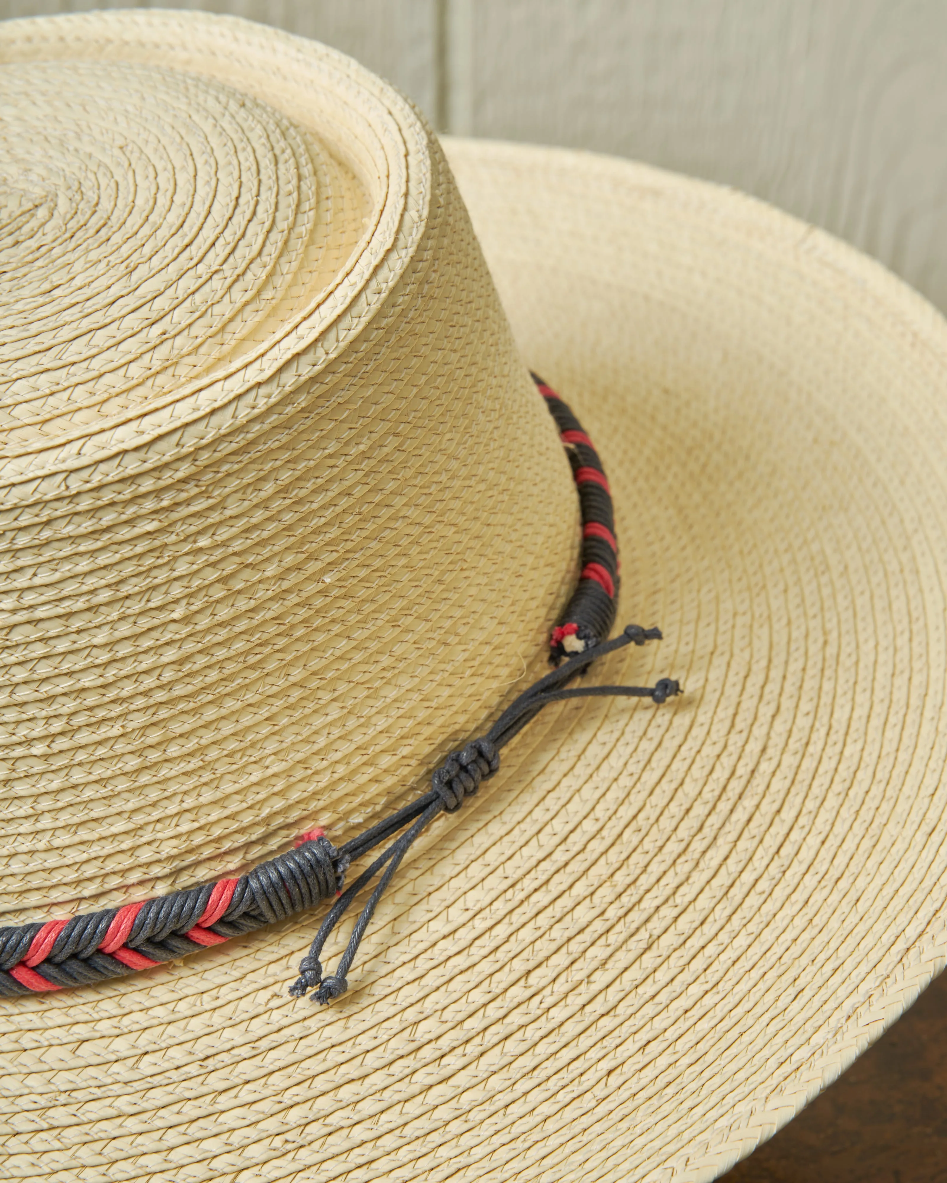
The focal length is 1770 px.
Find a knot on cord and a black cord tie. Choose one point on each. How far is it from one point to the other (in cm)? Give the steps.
Knot on cord: pixel (464, 773), depth ~ 33.7 cm
Black cord tie: pixel (452, 795), depth ~ 33.6 cm
Offset across the image ~ 0.5 cm
Depth offset = 33.7 - 33.6 = 0.1 cm
Distance = sqrt(offset across the image**2 + depth offset**2) = sqrt(0.5**2 + 0.1**2) = 0.5 cm
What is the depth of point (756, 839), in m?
0.346
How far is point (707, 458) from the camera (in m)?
0.414
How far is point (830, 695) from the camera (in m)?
0.366
